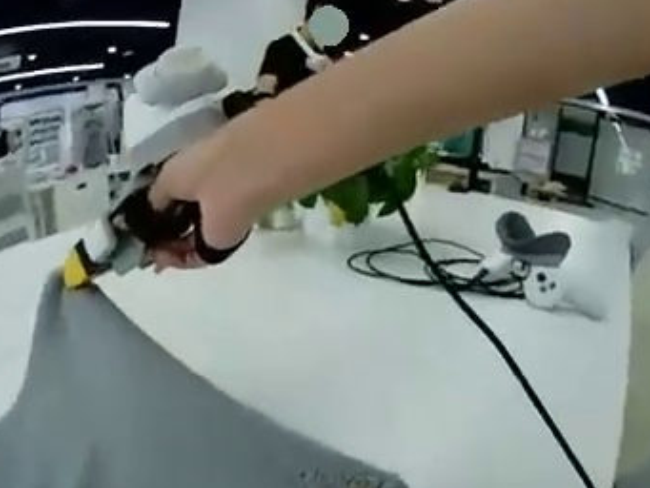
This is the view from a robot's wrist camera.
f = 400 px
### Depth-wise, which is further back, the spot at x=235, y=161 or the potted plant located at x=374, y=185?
The potted plant located at x=374, y=185.

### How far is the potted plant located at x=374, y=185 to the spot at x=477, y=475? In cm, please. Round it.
About 52 cm.

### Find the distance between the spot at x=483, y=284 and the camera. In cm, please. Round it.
About 60 cm.

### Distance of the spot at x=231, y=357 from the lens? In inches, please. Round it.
About 15 in.

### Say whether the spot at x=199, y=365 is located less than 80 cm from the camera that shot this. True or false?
True.

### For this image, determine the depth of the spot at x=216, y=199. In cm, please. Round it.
About 21 cm.

